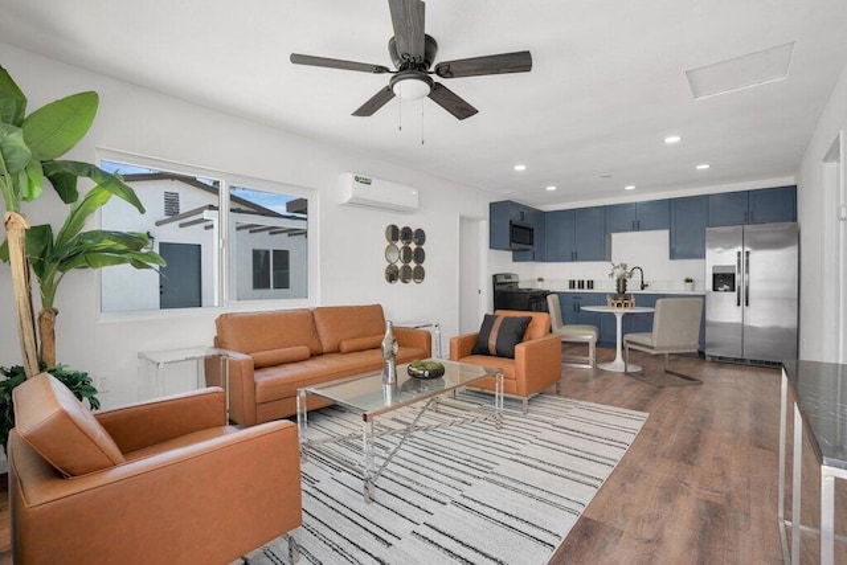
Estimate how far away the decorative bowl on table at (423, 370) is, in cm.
281.1
